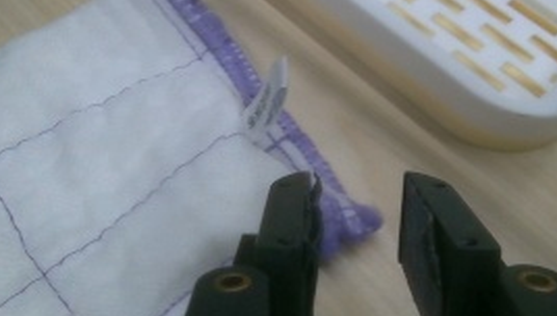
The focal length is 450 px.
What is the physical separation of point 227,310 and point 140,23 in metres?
0.149

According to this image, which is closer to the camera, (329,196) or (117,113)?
(329,196)

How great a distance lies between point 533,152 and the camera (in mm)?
155

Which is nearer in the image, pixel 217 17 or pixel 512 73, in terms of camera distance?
pixel 512 73

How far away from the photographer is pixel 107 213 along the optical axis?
15.1 cm

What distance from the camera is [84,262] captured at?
0.145m

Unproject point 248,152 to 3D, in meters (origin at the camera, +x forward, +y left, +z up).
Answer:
(0.154, 0.010, 0.002)

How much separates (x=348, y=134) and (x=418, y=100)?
28mm

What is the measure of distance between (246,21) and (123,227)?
9.4 centimetres

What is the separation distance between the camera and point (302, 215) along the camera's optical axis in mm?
82

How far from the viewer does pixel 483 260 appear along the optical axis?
6.9cm

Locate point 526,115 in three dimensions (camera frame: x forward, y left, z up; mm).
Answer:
(133, -76, 13)

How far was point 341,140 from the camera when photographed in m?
0.162

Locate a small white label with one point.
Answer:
(267, 102)

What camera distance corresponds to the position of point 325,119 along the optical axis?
0.166 metres

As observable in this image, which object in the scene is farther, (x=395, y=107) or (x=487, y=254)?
(x=395, y=107)

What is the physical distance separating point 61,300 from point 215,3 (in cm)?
12.5

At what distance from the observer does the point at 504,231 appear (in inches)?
5.67
